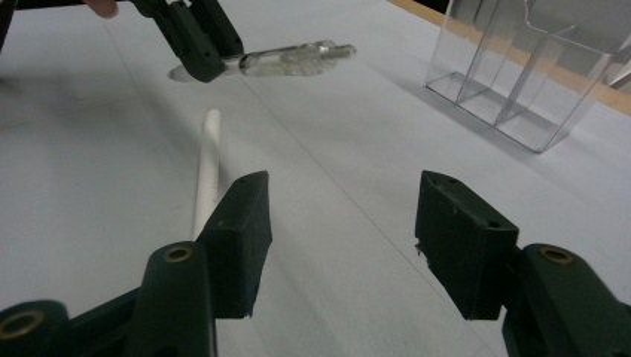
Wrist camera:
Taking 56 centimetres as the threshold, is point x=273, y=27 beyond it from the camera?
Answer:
No
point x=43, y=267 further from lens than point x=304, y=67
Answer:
Yes
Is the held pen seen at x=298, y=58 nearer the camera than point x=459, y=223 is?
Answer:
No
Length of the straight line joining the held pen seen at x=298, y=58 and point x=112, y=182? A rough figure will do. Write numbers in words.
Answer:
Sixteen centimetres
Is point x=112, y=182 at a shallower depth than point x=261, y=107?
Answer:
Yes
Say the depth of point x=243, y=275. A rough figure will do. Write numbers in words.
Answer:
Seven centimetres
